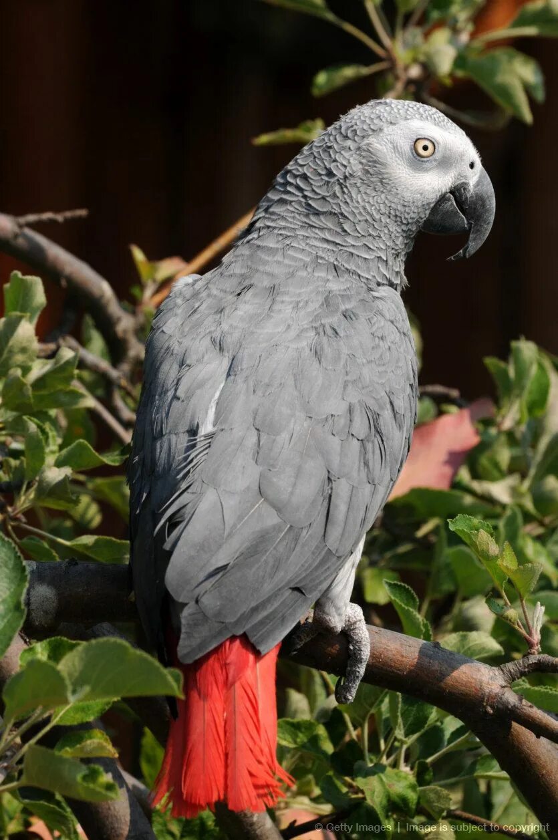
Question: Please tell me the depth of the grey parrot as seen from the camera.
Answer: ~592 mm

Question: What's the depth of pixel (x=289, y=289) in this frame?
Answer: ~670 mm

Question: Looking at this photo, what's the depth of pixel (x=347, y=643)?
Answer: ~592 mm

